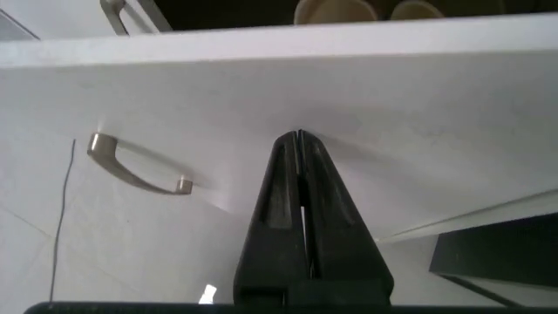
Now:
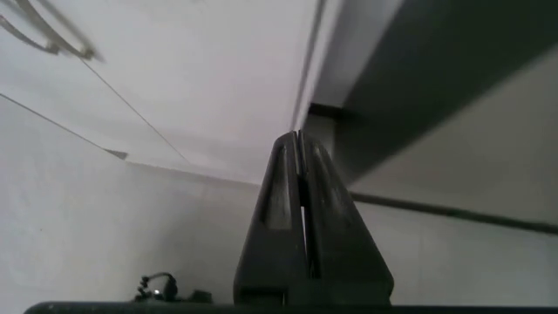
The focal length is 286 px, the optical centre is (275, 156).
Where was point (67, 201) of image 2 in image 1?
[159, 201]
